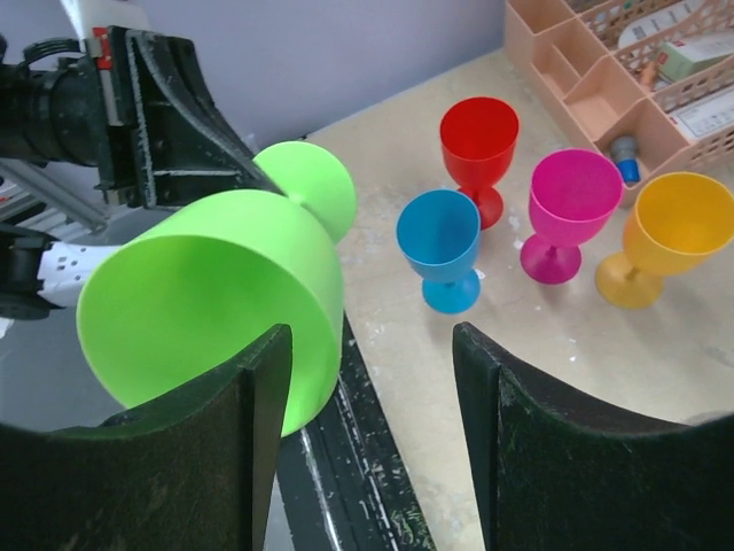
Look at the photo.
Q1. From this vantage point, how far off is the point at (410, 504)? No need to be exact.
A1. 51 cm

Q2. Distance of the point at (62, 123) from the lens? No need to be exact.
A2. 27 cm

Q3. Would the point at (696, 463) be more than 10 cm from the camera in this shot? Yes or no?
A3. no

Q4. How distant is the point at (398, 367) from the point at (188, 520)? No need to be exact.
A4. 51 cm

